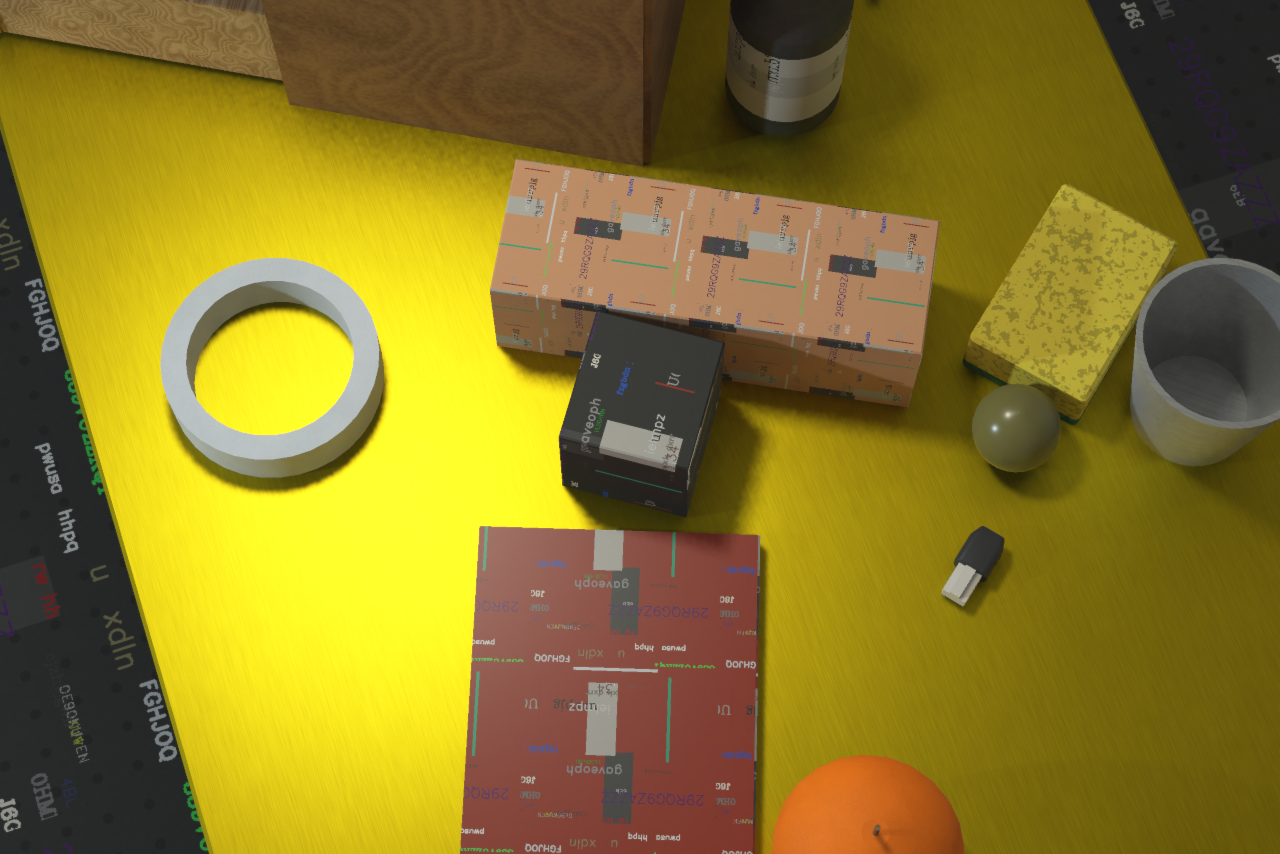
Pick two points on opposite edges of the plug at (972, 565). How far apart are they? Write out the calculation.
True size ≈ 3.6 cm
Edges: (952, 599), (993, 531)
Size in the image = sqrt((993 - 952)^2 + (599 - 531)^2) = 79 px
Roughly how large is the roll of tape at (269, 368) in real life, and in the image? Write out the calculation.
True size ≈ 9.8 cm
Edges: (169, 402), (376, 333)
Size in the image = sqrt((376 - 169)^2 + (402 - 333)^2) = 218 px
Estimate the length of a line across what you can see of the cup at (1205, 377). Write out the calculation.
True size ≈ 9.6 cm
Edges: (1205, 259), (1205, 465)
Size in the image = 465 - 259 = 206 px
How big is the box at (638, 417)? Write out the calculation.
True size ≈ 8.3 cm
Edges: (617, 499), (662, 327)
Size in the image = sqrt((662 - 617)^2 + (499 - 327)^2) = 178 px
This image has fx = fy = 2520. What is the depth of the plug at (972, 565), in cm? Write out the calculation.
Depth = focal length * true size / size in the image = 2520 * 3.6 / 79 = 114.8 cm
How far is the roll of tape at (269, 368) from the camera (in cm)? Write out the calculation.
Depth = focal length * true size / size in the image = 2520 * 9.8 / 218 = 113.3 cm
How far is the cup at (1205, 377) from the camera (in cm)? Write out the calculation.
Depth = focal length * true size / size in the image = 2520 * 9.6 / 206 = 117.4 cm
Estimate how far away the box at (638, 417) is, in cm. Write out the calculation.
Depth = focal length * true size / size in the image = 2520 * 8.3 / 178 = 117.5 cm
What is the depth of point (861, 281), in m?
1.11
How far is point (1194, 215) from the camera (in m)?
2.11
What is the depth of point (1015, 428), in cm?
111.7
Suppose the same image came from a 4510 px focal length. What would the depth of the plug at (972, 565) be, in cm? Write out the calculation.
Depth = focal length * true size / size in the image = 4510 * 3.6 / 79 = 205.5 cm
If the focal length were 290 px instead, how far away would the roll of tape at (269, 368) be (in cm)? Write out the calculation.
Depth = focal length * true size / size in the image = 290 * 9.8 / 218 = 13.0 cm
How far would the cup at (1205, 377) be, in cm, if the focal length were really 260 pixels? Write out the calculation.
Depth = focal length * true size / size in the image = 260 * 9.6 / 206 = 12.1 cm
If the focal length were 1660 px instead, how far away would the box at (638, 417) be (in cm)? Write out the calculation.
Depth = focal length * true size / size in the image = 1660 * 8.3 / 178 = 77.4 cm
